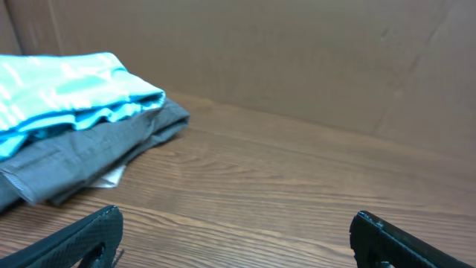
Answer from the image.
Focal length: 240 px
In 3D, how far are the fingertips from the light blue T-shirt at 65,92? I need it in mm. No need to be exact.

about 300 mm

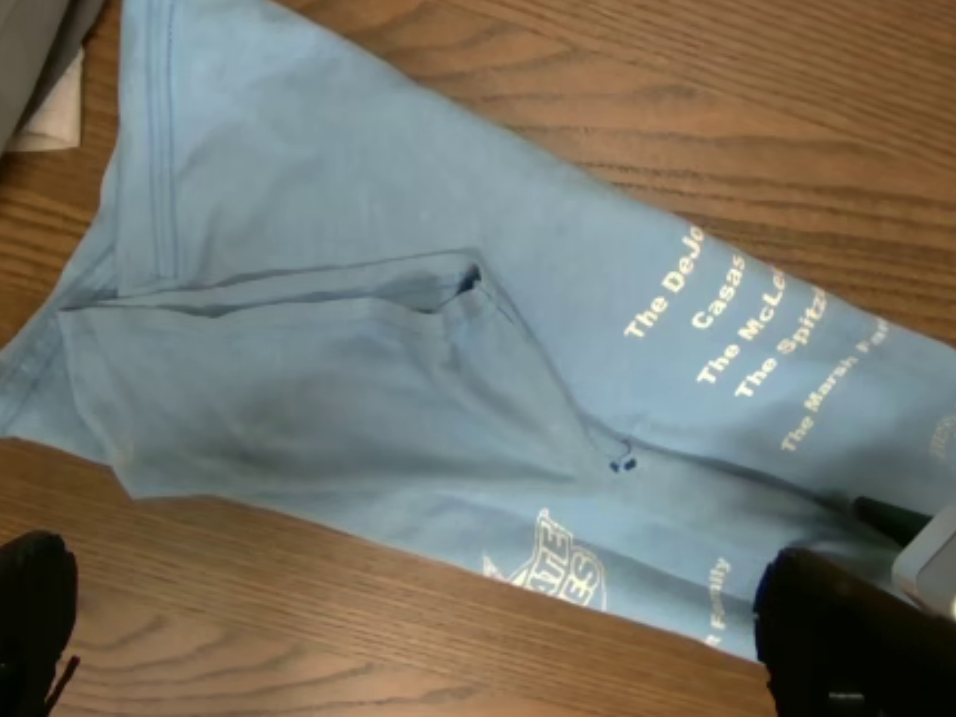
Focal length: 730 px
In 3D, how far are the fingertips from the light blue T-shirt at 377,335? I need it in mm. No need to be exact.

about 204 mm

